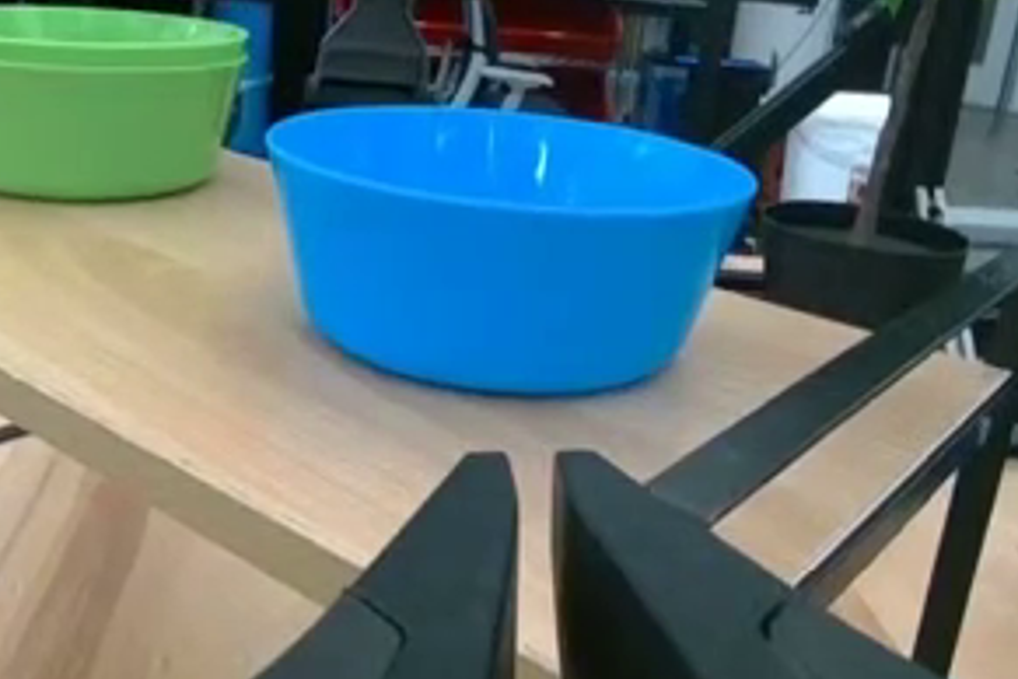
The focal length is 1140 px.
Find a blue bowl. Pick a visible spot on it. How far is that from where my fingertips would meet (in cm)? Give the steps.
Where the fingertips would meet: pixel (541, 514), depth ≈ 11.0 cm
Blue bowl: pixel (509, 239), depth ≈ 22.9 cm
Forward = object depth − fingertip depth = 22.9 − 11.0 = 11.9 cm
Right of the fingertips ≈ 0.4 cm
Down from the fingertips ≈ -3.4 cm
Total distance = √(forward² + right² + down²) = √(11.9² + 0.4² + (-3.4)²) = 12.4 cm
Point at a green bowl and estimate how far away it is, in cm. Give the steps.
Pixel: (50, 131)
Opposite edges: (67, 198), (71, 72)
Span in pixels = √((71 − 67)² + (198 − 72)²) = 126 px
Actual span ≈ 4.2 cm
Depth = focal length × actual span / span in pixels = 1140 × 4.2 / 126 = 38.0 cm
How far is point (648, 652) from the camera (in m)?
0.075
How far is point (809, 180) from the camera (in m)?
0.777
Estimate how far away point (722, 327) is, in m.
0.316
